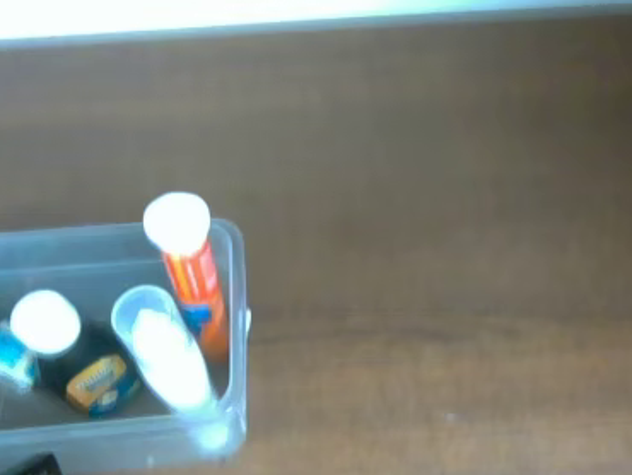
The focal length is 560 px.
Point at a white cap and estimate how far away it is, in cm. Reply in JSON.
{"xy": [176, 214], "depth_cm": 29.6}
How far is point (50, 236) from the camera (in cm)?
34.2
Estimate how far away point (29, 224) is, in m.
0.475
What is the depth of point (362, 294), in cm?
43.7
